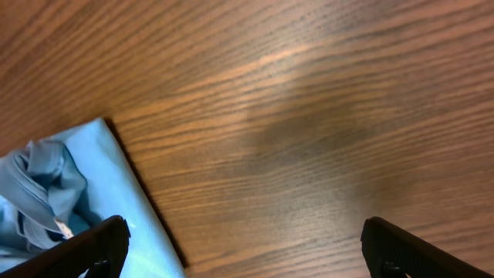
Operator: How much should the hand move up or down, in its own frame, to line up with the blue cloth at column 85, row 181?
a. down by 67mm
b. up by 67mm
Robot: a
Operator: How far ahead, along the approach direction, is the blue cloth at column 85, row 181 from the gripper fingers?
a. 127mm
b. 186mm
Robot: a
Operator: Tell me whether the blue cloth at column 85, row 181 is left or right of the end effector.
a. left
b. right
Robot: a
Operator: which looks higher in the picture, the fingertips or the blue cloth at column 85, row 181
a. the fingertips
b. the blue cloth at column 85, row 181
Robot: b
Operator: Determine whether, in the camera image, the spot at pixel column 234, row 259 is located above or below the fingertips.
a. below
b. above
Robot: a
